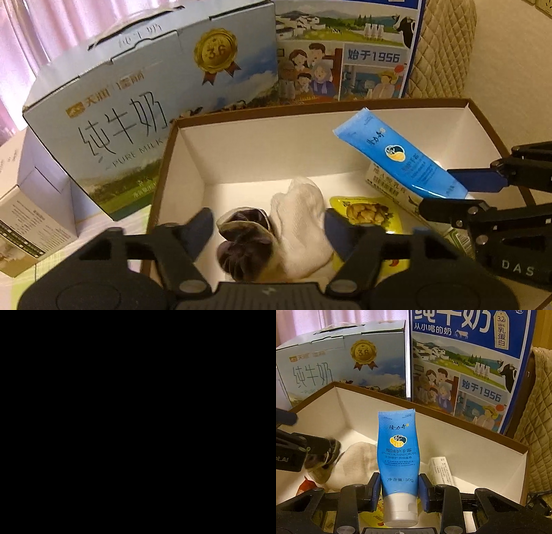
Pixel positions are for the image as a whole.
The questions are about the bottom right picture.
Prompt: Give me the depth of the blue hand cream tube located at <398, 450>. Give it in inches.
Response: 6.3in

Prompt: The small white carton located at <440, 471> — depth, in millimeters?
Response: 261mm

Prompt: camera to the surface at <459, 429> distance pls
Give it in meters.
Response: 0.237m

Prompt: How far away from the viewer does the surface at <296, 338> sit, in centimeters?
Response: 32.1cm

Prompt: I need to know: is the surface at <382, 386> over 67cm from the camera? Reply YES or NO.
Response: NO

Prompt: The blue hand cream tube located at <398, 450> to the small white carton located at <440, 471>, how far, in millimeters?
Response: 124mm

